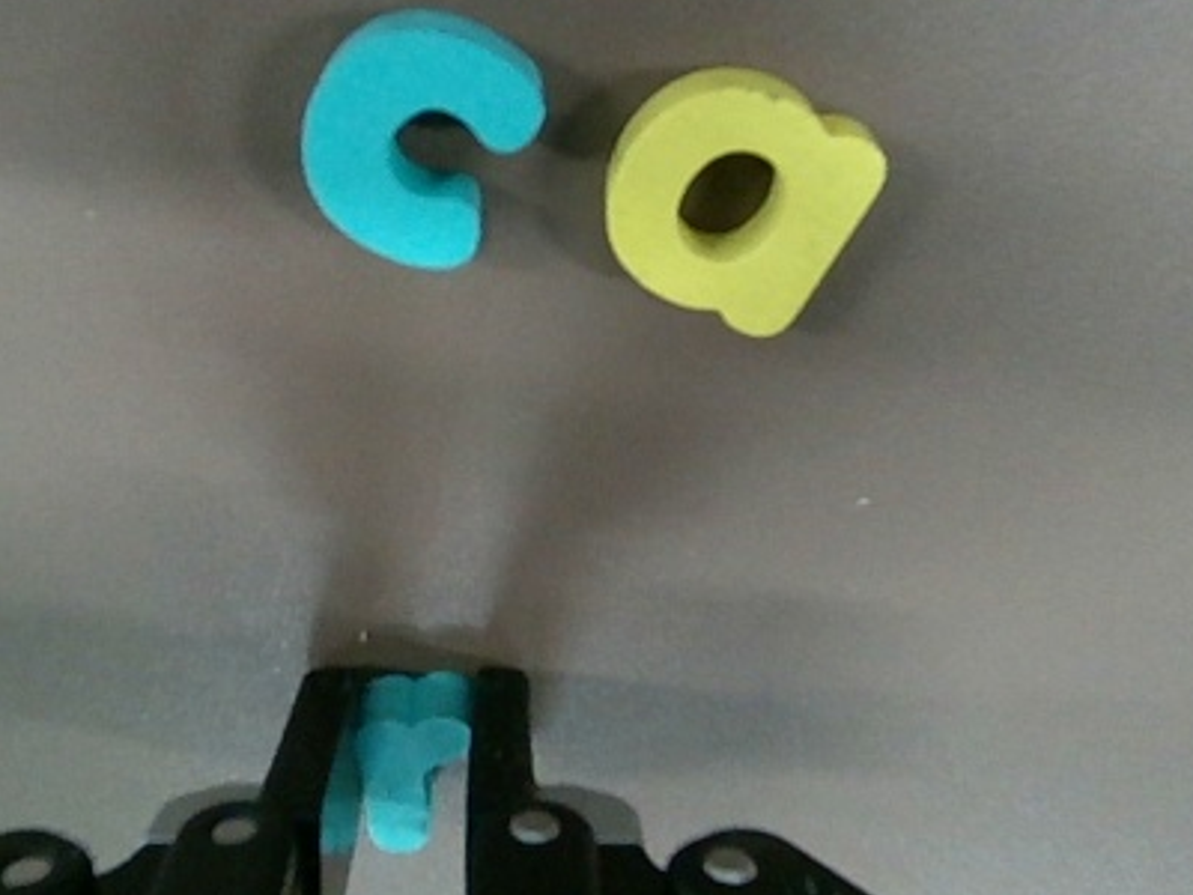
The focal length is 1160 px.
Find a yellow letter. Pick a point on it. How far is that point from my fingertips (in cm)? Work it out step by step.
Where the fingertips would meet: pixel (410, 739), depth: about 16.4 cm
Yellow letter: pixel (756, 272), depth: about 12.0 cm
Ahead = object depth - fingertip depth = 12.0 - 16.4 = -4.4 cm
Right of the fingertips: about 3.9 cm
Down from the fingertips: about -6.5 cm
Distance = sqrt(ahead^2 + right^2 + down^2) = sqrt((-4.4)^2 + 3.9^2 + (-6.5)^2) = 8.8 cm
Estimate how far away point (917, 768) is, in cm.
15.9
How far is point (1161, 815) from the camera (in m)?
0.16
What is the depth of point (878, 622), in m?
0.15
